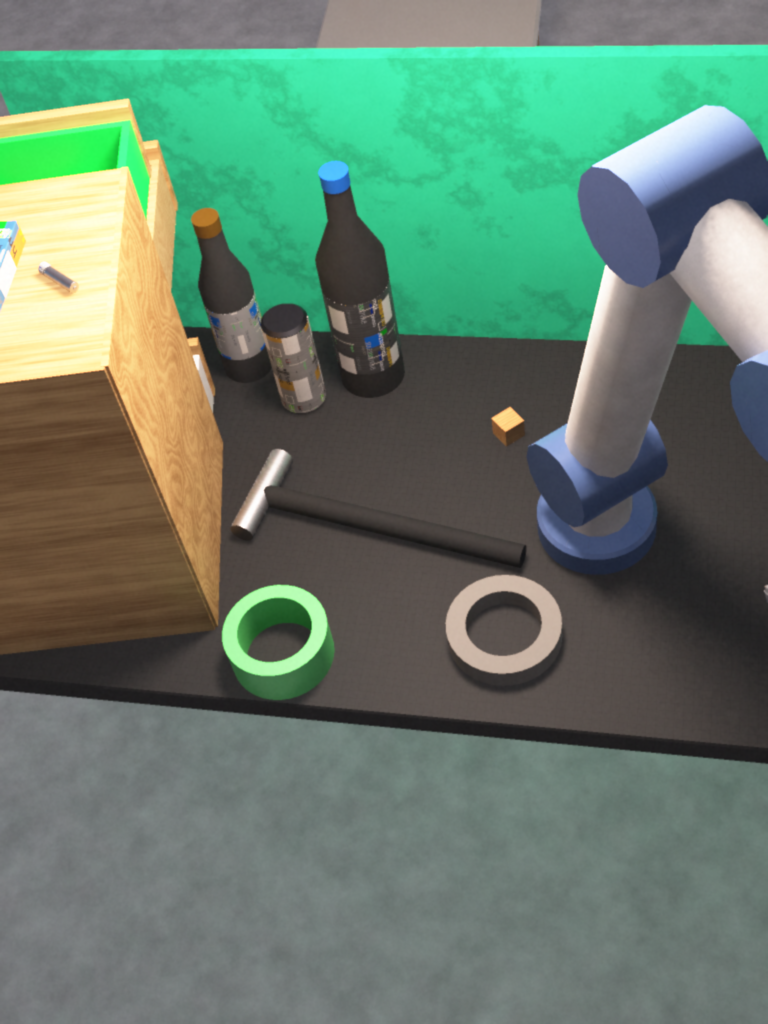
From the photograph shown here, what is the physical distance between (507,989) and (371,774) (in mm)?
413

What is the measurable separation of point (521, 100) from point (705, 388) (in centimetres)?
41.0

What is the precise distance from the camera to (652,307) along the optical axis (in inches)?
40.77

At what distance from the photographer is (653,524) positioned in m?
1.38

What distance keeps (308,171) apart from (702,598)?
0.78 metres

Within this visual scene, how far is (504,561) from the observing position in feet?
4.58

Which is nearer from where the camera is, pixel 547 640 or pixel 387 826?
pixel 547 640

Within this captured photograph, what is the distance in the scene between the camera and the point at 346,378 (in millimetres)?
1567

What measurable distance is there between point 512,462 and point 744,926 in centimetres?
92.6

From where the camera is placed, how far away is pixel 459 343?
161.1cm

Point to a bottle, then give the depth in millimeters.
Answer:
[229,302], 1512 millimeters

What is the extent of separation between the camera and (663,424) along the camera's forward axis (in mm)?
1497

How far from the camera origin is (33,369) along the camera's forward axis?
110.4 centimetres

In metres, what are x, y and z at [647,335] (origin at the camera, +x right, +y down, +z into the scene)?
(0.209, -0.140, 1.070)

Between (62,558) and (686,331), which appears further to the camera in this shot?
(686,331)

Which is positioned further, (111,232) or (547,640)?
(547,640)

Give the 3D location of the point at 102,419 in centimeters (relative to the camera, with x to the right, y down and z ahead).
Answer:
(-23.8, -7.8, 114.1)

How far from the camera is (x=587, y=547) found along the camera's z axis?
1369 mm
